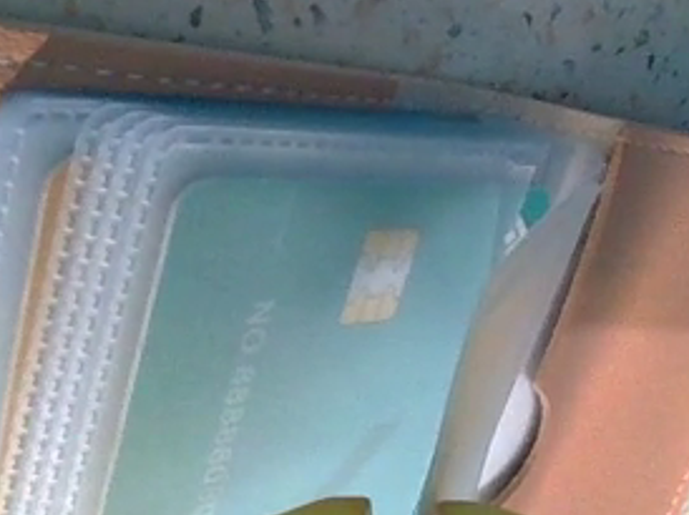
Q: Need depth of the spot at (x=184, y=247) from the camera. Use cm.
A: 8.4 centimetres
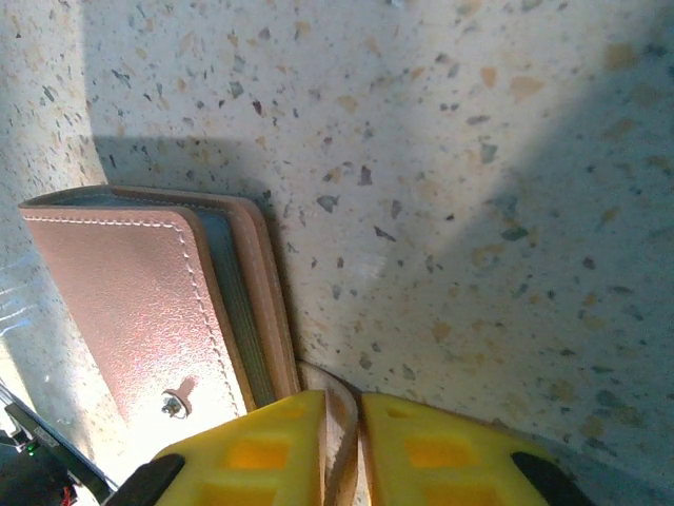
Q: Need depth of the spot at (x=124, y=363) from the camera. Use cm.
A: 11.4 centimetres
